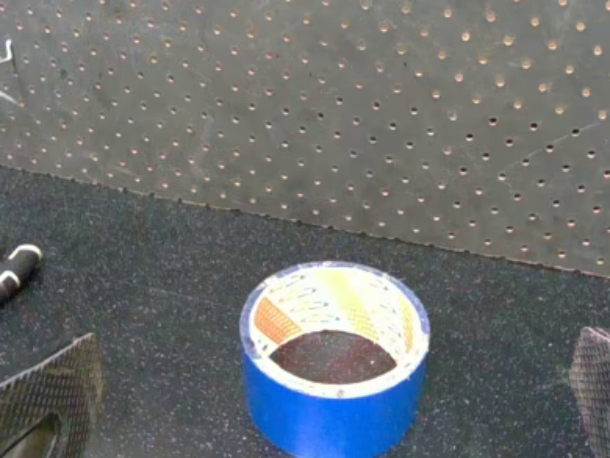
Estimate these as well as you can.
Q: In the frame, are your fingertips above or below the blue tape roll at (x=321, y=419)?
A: above
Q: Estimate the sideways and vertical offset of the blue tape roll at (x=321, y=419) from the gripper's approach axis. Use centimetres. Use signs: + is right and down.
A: -0.9, 12.2
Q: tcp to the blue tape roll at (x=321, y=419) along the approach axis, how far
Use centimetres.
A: 7.3
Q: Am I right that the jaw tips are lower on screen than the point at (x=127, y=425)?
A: no
